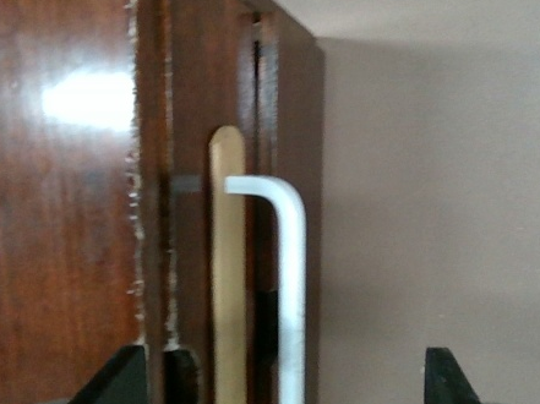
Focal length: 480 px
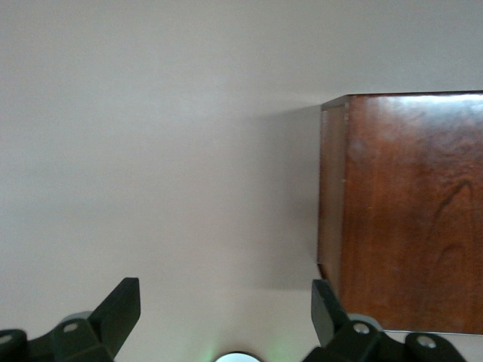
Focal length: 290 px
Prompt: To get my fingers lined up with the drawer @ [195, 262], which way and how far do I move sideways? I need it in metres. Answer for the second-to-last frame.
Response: 0.03 m left

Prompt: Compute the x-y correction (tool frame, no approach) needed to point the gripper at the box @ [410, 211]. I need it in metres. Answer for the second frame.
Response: 0.24 m right, then 0.00 m up

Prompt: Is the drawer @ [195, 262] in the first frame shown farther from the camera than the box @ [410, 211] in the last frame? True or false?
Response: False

